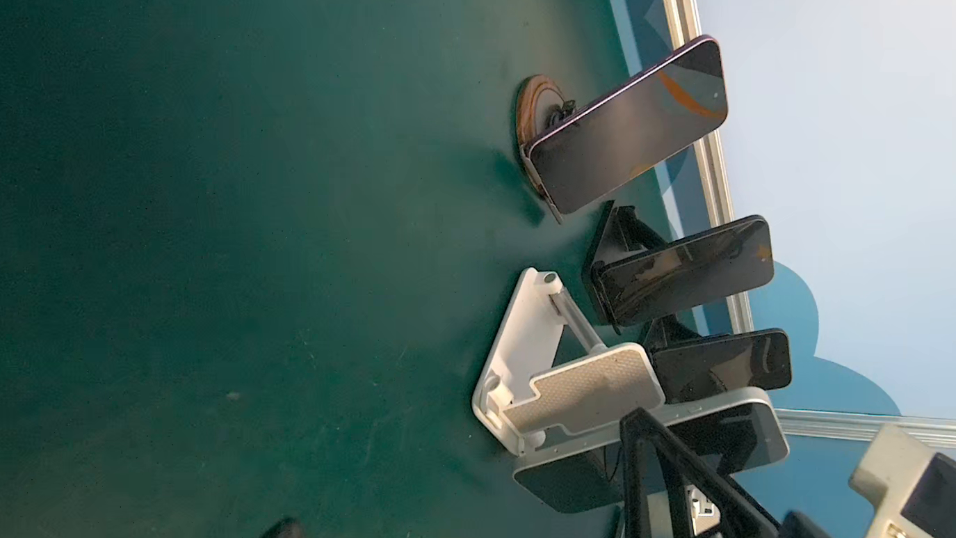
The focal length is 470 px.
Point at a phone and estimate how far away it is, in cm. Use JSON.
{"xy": [669, 105], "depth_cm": 31.6}
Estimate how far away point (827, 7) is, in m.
0.482
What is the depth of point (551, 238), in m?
0.362
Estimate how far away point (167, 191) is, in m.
0.150
